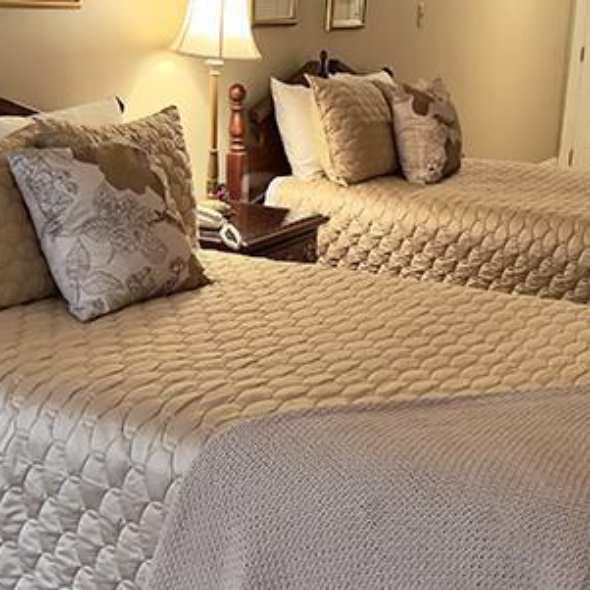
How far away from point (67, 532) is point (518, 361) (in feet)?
3.10

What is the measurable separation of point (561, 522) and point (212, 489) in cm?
55

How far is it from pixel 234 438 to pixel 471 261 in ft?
7.21

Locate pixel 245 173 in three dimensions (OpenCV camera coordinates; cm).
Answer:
(-18, -44, 422)

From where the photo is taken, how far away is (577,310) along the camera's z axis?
9.02 ft

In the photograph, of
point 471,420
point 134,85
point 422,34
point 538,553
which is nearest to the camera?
point 538,553

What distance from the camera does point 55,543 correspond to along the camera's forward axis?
207 cm

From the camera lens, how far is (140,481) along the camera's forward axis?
6.44ft

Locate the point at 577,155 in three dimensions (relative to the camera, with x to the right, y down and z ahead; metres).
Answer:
(2.14, -1.06, 8.85)

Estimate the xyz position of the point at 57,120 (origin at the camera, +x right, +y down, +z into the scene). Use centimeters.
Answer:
(-60, -44, 292)

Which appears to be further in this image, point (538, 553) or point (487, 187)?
point (487, 187)

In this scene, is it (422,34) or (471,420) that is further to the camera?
(422,34)

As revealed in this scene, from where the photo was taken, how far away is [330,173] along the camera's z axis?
4.37 m

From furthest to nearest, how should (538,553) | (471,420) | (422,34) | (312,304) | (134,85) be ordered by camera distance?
(422,34) → (134,85) → (312,304) → (471,420) → (538,553)

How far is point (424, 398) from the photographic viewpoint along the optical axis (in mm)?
2092

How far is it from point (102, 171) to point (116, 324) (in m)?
0.37

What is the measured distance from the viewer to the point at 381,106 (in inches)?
179

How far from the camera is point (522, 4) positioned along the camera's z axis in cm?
754

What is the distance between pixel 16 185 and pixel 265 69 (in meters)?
2.18

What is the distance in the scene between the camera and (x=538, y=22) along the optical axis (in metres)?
7.94

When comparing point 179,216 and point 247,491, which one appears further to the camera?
point 179,216

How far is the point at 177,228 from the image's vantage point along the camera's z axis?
2.77 metres

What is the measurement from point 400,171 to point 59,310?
2281 millimetres
